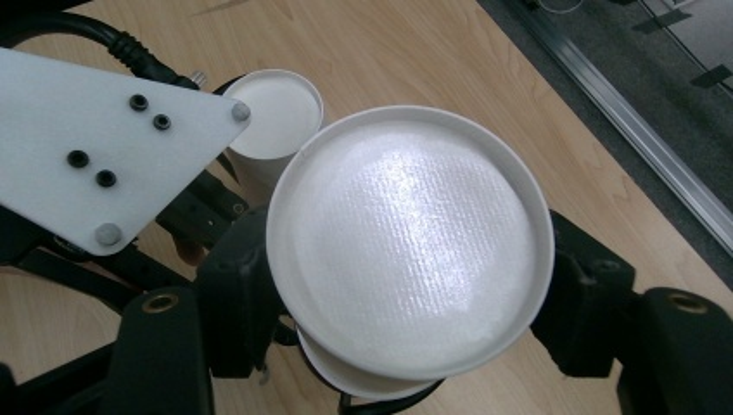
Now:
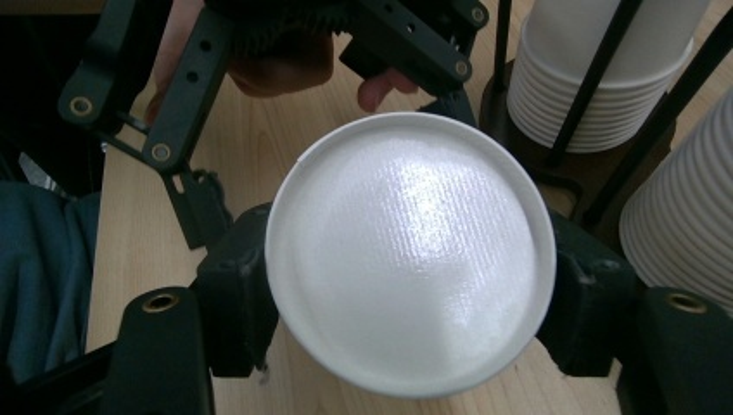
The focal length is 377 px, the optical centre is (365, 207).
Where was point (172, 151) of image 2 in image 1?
moved
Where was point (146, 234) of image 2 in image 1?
out of view
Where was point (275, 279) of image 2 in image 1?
moved
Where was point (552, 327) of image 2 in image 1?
on the gripper
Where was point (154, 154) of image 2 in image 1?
moved
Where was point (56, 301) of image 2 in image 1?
out of view
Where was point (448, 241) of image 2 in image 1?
moved
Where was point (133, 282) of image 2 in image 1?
out of view
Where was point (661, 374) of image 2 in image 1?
on the gripper
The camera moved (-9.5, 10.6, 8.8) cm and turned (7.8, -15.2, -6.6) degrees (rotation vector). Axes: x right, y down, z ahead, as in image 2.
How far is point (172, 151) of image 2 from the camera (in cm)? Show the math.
In image 1: it moved, so can't triangulate
Depth ~ 11.5 cm
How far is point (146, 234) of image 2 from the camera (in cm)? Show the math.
In image 1: out of view, so can't triangulate
Depth ~ 25.0 cm
